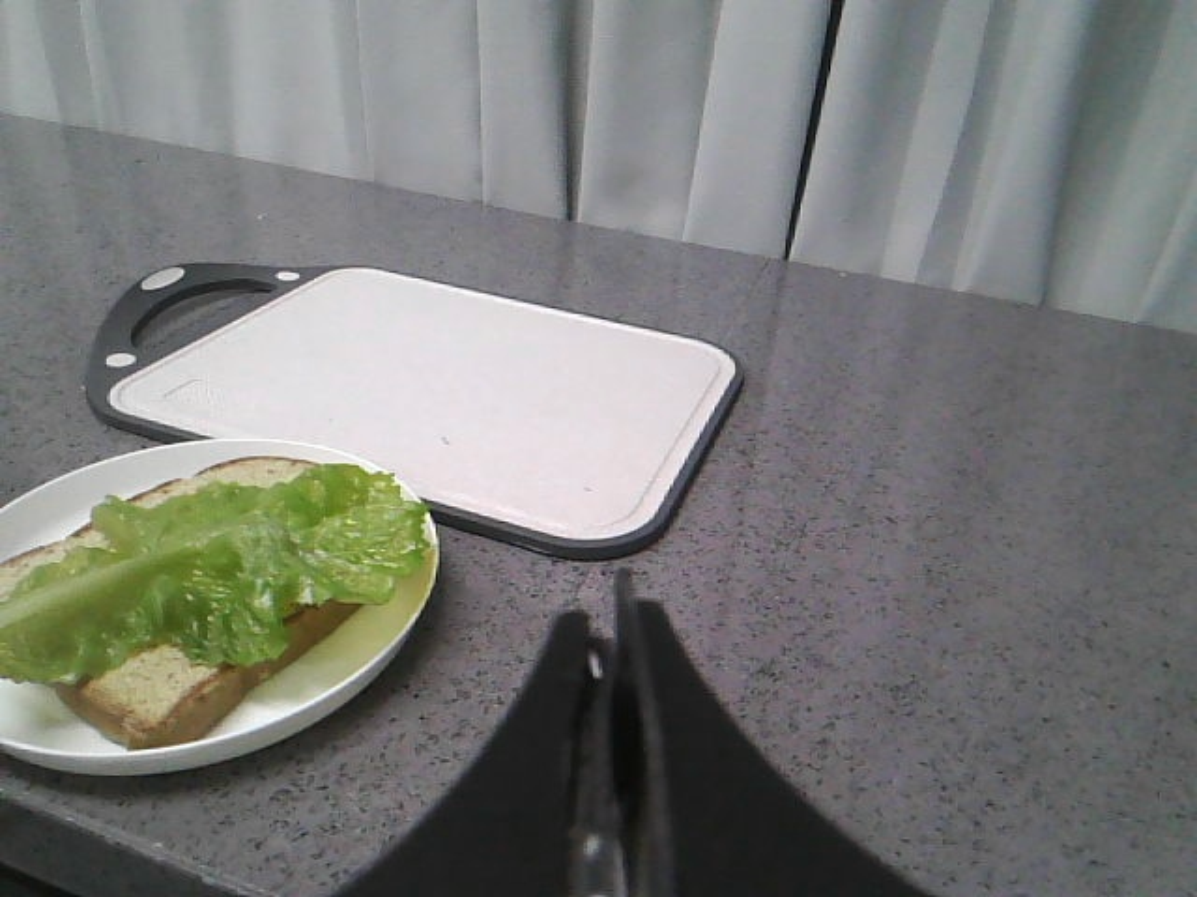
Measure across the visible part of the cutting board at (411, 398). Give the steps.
Physical size ≈ 35.8 cm
Endpoints: (100, 330), (699, 462)
Size in the image = √((699 - 100)² + (462 - 330)²) = 613 px
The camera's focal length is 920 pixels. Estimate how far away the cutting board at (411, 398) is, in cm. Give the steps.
Depth = focal length · physical size / size in the image = 920 · 35.8 / 613 = 53.7 cm
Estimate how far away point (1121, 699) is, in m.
0.36
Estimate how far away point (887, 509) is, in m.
0.47
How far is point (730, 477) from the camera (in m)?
0.48
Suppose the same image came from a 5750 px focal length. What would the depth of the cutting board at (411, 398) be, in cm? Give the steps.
Depth = focal length · physical size / size in the image = 5750 · 35.8 / 613 = 335.8 cm
